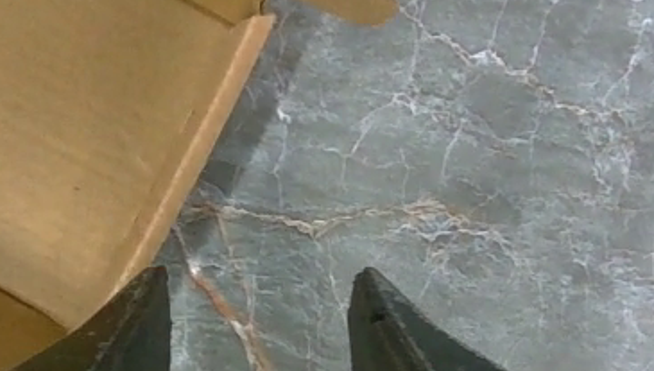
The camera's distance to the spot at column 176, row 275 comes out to 17.7 cm.
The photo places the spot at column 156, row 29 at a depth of 17.5 cm.
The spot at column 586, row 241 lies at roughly 19.6 cm from the camera.
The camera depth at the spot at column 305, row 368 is 18.3 cm.
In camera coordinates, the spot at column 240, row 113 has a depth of 17.9 cm.
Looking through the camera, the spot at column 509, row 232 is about 19.2 cm away.
